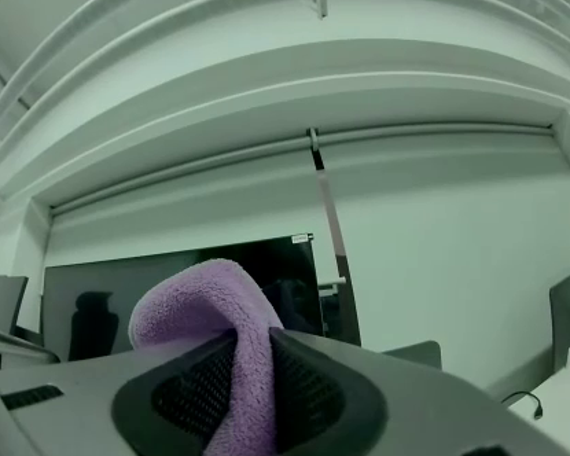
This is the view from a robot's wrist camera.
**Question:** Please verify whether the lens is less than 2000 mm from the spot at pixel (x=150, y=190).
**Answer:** Yes.

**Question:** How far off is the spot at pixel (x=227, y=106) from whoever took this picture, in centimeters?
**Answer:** 74.2 cm.

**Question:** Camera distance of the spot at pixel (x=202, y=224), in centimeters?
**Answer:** 81.9 cm.

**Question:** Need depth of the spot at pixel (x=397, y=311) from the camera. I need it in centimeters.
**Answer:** 63.4 cm.

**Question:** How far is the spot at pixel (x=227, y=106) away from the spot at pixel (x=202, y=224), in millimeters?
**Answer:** 499 mm.

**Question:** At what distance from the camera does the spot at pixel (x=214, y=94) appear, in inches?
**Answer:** 32.3 in.

